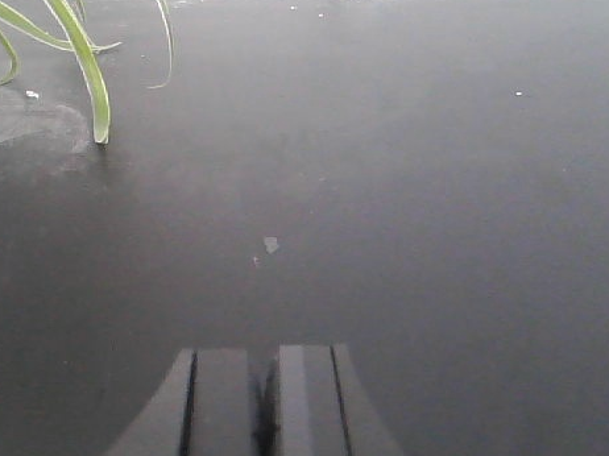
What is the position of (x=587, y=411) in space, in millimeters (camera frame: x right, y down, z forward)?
(114, 74, 273)

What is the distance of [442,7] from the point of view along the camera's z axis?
69.7 centimetres

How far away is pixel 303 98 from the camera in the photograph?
20.40 inches

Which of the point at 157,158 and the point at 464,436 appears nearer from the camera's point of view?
the point at 464,436

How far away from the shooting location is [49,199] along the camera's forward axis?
1.297 ft

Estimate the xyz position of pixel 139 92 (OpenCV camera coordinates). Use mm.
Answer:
(-136, -111, 529)

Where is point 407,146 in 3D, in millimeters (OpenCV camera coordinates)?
(71, -55, 451)

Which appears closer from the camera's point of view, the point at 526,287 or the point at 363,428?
the point at 363,428

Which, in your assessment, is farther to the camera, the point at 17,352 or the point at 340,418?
the point at 17,352

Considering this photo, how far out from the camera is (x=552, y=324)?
0.313m

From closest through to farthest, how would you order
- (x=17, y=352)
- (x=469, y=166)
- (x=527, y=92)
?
(x=17, y=352) < (x=469, y=166) < (x=527, y=92)

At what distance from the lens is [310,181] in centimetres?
41.6

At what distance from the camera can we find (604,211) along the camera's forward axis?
38.9cm

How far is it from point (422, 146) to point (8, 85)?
347mm

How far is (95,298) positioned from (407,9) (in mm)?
504

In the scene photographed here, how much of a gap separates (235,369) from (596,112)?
457mm

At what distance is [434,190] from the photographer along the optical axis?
1.334ft

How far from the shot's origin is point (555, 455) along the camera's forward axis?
0.838ft

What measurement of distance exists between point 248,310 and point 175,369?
0.210 m

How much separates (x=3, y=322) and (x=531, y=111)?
0.387 meters

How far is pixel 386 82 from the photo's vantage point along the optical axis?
54.1 centimetres

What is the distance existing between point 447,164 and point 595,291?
13.3 cm

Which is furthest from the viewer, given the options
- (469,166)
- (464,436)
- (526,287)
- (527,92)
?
(527,92)
